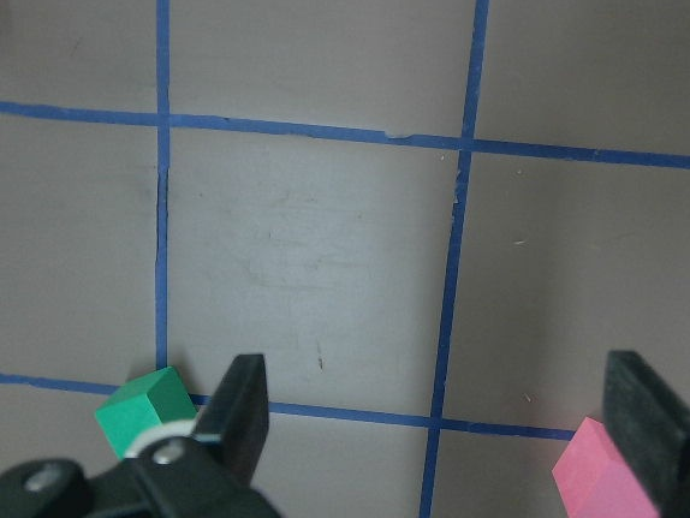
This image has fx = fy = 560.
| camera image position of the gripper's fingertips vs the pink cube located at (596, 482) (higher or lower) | higher |
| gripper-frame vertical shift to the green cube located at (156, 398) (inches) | 6 down |
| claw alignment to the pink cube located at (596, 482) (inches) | 5 to the right / 8 down |
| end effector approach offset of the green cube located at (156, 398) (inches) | 10 |
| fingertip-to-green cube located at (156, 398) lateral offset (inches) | 8 to the left |
